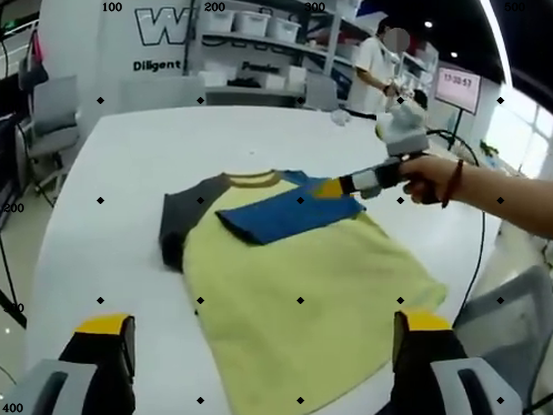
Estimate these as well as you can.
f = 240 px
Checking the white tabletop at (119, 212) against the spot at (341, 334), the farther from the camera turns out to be the white tabletop at (119, 212).
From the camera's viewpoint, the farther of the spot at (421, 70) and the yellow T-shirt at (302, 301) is the spot at (421, 70).
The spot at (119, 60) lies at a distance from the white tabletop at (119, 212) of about 245 centimeters.
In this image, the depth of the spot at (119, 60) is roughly 168 centimeters.
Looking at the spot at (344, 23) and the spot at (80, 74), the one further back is the spot at (344, 23).
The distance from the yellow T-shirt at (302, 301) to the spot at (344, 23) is 326 centimeters.
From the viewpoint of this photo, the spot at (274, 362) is 20 centimeters away.
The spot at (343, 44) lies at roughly 256 centimeters from the camera.
